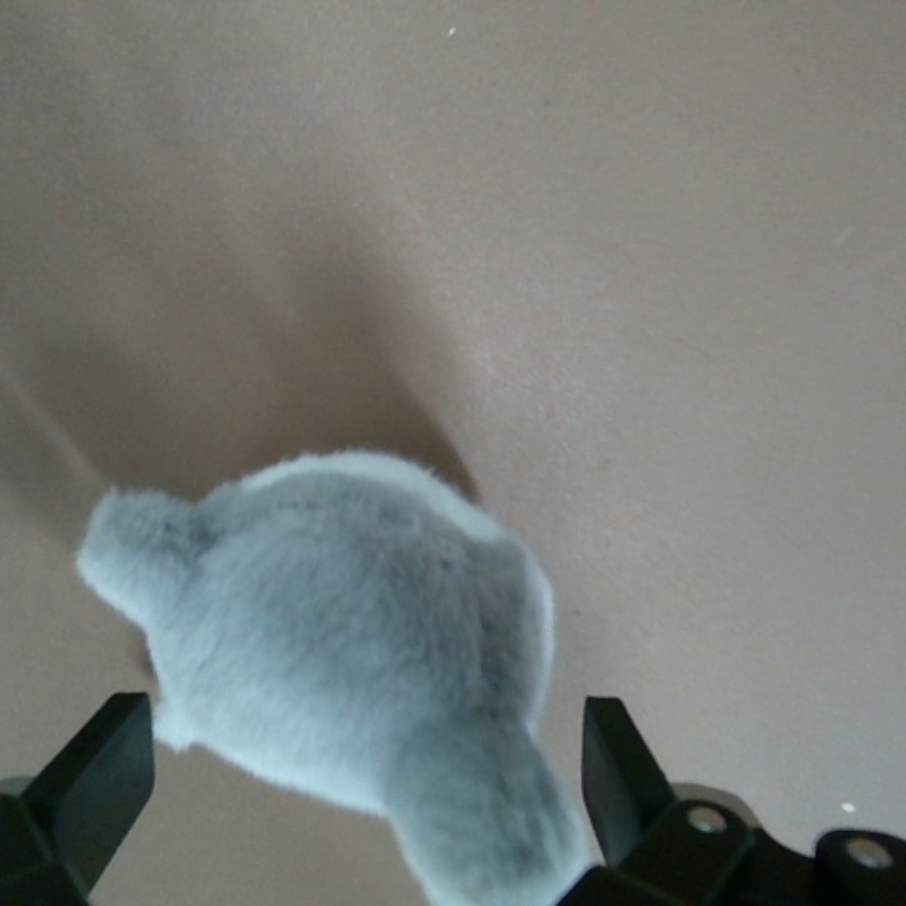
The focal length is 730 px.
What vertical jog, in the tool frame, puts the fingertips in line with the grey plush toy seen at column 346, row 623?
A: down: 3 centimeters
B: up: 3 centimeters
B
